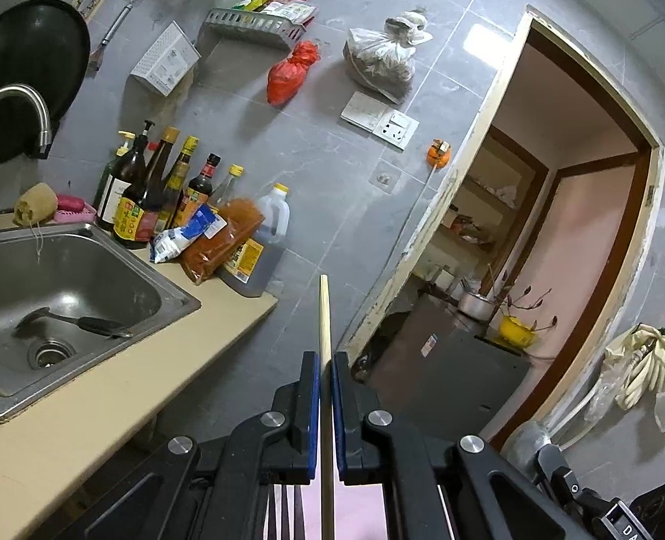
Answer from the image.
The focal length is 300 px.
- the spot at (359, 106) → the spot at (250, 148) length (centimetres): 28
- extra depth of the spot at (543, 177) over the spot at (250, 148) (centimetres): 98
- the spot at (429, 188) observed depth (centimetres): 66
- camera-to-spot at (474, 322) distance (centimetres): 130
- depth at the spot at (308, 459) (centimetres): 7
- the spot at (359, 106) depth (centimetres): 63
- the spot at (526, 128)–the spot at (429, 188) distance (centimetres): 169
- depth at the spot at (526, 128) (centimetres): 160
